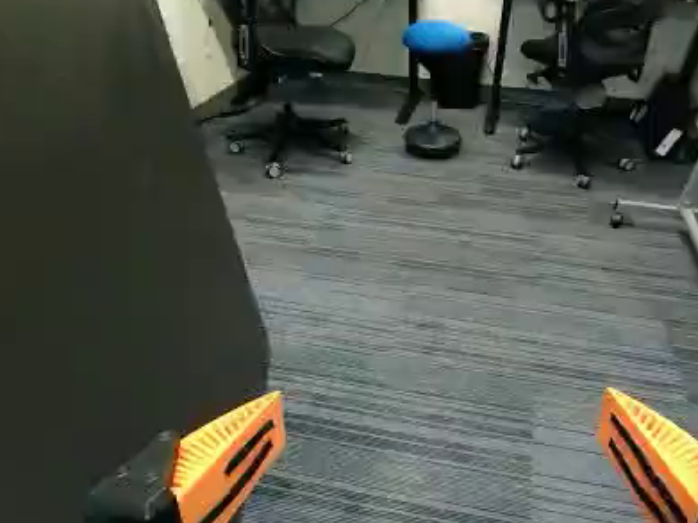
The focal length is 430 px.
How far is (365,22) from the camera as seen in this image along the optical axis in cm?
301.0

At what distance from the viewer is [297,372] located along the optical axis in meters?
1.283

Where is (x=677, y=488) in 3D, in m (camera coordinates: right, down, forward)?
(0.094, 0.065, 0.101)

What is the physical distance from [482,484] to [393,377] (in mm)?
396

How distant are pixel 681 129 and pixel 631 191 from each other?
0.507 meters

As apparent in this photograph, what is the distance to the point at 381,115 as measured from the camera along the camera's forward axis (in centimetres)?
280.8

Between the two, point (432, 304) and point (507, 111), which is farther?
point (507, 111)

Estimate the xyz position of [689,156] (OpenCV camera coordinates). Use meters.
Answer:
(1.872, -0.602, 2.095)

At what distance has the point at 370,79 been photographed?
3.231 meters

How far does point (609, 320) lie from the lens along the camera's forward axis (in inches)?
51.22

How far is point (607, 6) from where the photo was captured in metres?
1.625

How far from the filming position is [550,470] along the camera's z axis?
94.2 cm

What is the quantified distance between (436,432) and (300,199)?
1.319 metres

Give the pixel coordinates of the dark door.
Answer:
(4, 252)

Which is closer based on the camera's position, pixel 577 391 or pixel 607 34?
pixel 577 391

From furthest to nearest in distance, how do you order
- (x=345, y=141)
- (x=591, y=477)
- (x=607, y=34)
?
(x=345, y=141) > (x=607, y=34) > (x=591, y=477)

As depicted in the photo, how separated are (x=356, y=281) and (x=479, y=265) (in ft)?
1.563

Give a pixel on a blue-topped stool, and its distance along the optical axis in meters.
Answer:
[438, 38], 1.955 meters

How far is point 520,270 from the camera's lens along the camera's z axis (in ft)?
5.056
